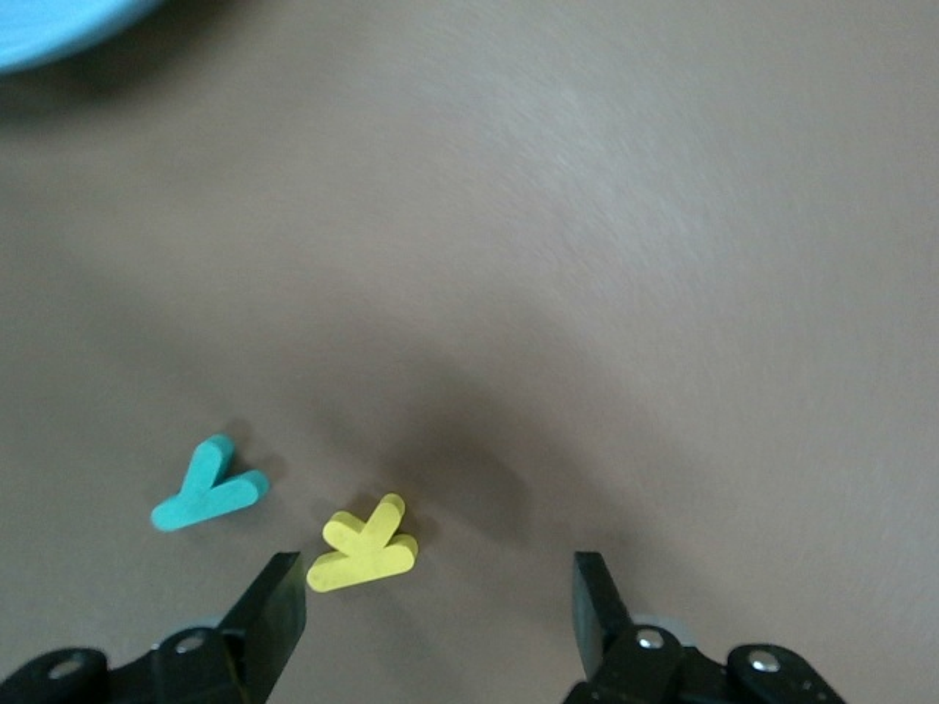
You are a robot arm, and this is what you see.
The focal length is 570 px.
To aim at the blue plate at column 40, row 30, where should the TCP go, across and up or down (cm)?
left 9.0; up 14.1

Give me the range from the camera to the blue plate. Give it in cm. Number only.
13.1

